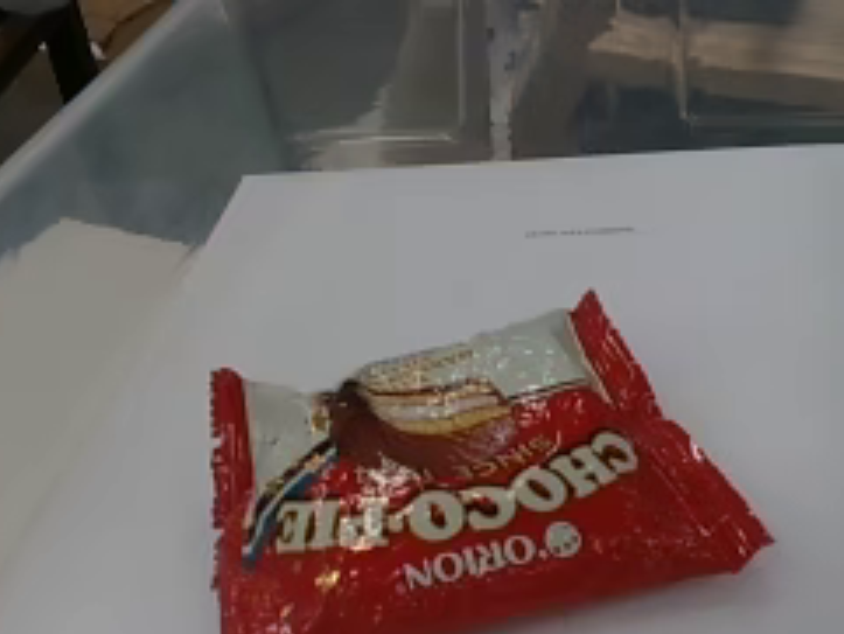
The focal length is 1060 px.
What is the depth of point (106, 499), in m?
0.276
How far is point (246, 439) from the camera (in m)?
0.257
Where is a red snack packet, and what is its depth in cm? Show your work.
Position in the image: (495, 478)
Endpoints: (221, 540), (664, 420)
Size in the image = √((664 − 221)² + (540 − 420)²) = 459 px
Physical size ≈ 10.7 cm
Depth = focal length × physical size ÷ size in the image = 1060 × 10.7 ÷ 459 = 24.7 cm
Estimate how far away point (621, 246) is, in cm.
33.2
